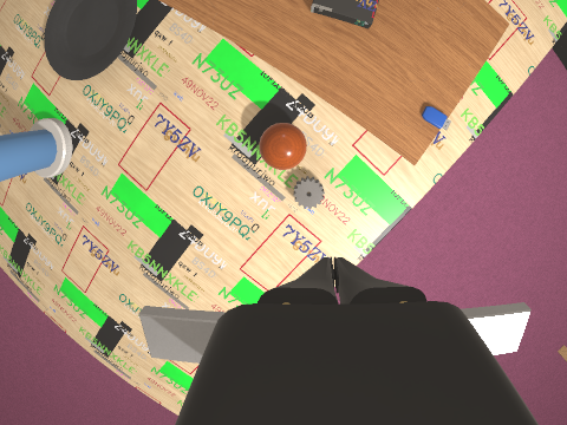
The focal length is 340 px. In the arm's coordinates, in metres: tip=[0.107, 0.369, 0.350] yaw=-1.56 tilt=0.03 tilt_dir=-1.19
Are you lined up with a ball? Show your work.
Ball: pixel (282, 145)
Going straight down, the gripper lands at: (312, 171)
Offset right in the picture ≈ -0.035 m
Offset up in the picture ≈ 0.037 m
Picture right, in the arm's axes = (cos(yaw), sin(yaw)) = (cos(-1.56), sin(-1.56)) = (0.011, -1.000)
Picture up, in the arm's axes = (-sin(yaw), cos(yaw)) = (1.000, 0.011)
Move = offset right * picture right + offset up * picture up = -0.035 * (0.011, -1.000) + 0.037 * (1.000, 0.011) = (0.037, 0.035) m
Target = tip + move = (0.107, 0.369) + (0.037, 0.035) = (0.144, 0.404) m
Distance to move = sqrt(0.037^2 + 0.035^2) = 0.051 m
Lined up (within 0.02 m)? 0.051 >= 0.02, so no
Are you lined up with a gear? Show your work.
Gear: pixel (308, 187)
Going straight down, the gripper lands at: (312, 171)
Offset right in the picture ≈ -0.005 m
Offset up in the picture ≈ -0.017 m
Picture right, in the arm's axes = (cos(yaw), sin(yaw)) = (cos(-1.56), sin(-1.56)) = (0.011, -1.000)
Picture up, in the arm's axes = (-sin(yaw), cos(yaw)) = (1.000, 0.011)
Move = offset right * picture right + offset up * picture up = -0.005 * (0.011, -1.000) + (-0.017) * (1.000, 0.011) = (-0.017, 0.005) m
Target = tip + move = (0.107, 0.369) + (-0.017, 0.005) = (0.090, 0.374) m
Distance to move = sqrt((-0.017)^2 + 0.005^2) = 0.018 m
Lined up (within 0.02 m)? 0.018 < 0.02, so yes
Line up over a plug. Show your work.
Plug: pixel (436, 117)
Going straight down, the gripper lands at: (312, 171)
Offset right in the picture ≈ 0.161 m
Offset up in the picture ≈ 0.075 m
Picture right, in the arm's axes = (cos(yaw), sin(yaw)) = (cos(-1.56), sin(-1.56)) = (0.011, -1.000)
Picture up, in the arm's axes = (-sin(yaw), cos(yaw)) = (1.000, 0.011)
Move = offset right * picture right + offset up * picture up = 0.161 * (0.011, -1.000) + 0.075 * (1.000, 0.011) = (0.077, -0.160) m
Target = tip + move = (0.107, 0.369) + (0.077, -0.160) = (0.184, 0.209) m
Distance to move = sqrt(0.077^2 + (-0.160)^2) = 0.178 m
Already lined up (within 0.02 m)? 0.178 >= 0.02, so no
